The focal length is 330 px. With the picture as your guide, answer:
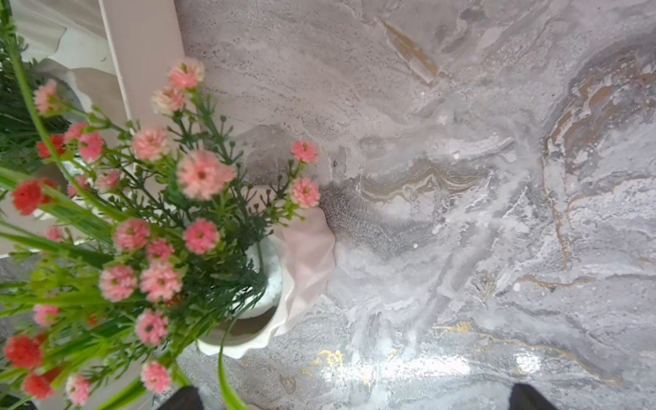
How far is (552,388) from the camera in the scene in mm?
208

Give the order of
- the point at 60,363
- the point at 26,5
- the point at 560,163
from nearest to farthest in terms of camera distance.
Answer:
the point at 60,363
the point at 560,163
the point at 26,5

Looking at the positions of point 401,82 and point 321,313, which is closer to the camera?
point 401,82

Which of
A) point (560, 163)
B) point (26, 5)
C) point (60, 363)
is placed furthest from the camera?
point (26, 5)

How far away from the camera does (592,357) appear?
0.200 m

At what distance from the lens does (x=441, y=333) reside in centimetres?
22.7

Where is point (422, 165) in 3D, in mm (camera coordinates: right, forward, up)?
(65, 224, 25)

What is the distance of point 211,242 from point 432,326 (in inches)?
6.99

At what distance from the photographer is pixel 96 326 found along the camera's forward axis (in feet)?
0.388

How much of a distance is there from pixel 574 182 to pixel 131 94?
26.7 cm

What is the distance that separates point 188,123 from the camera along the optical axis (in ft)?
0.422

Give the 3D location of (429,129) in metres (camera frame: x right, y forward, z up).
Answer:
(0.070, 0.221, 0.047)

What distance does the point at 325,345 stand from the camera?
0.253 metres

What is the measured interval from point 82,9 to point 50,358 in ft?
0.744

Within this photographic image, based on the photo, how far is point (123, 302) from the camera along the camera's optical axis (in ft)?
0.389

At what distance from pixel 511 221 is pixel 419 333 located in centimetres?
9.7

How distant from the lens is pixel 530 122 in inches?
8.01

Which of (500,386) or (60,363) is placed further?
(500,386)

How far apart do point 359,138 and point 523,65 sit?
0.112 metres

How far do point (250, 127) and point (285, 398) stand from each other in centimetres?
20.3

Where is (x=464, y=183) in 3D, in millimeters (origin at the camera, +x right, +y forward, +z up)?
(92, 217, 13)

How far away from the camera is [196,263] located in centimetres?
13.1

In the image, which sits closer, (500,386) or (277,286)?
(277,286)
